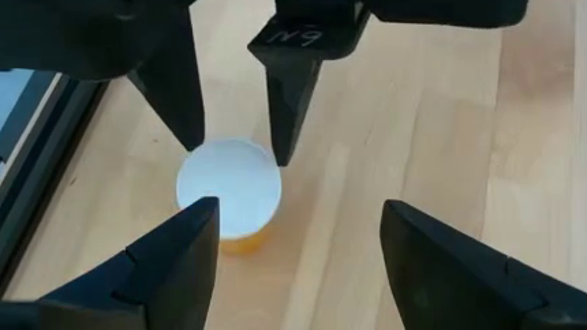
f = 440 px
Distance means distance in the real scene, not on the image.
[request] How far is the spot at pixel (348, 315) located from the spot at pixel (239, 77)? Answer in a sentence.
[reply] The distance of the spot at pixel (348, 315) from the spot at pixel (239, 77) is about 0.157 meters.
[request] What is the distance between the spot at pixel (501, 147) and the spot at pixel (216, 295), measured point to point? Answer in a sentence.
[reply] The direct distance between the spot at pixel (501, 147) and the spot at pixel (216, 295) works out to 0.189 meters.
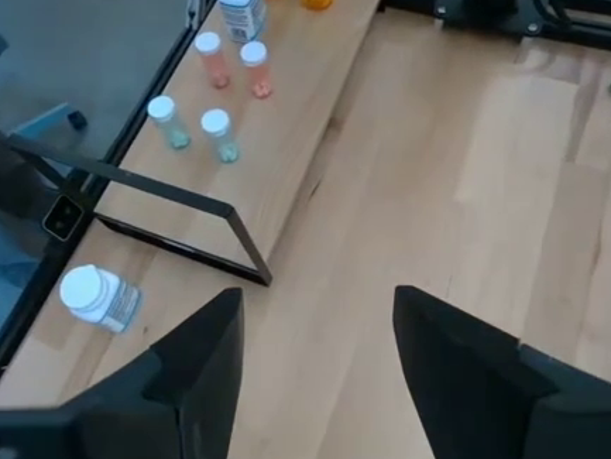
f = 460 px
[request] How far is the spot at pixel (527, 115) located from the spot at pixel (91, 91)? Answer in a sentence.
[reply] The distance of the spot at pixel (527, 115) from the spot at pixel (91, 91) is about 1.588 meters.
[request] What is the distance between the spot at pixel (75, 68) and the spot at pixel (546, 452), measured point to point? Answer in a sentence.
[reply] The direct distance between the spot at pixel (75, 68) and the spot at pixel (546, 452) works out to 1.990 meters.
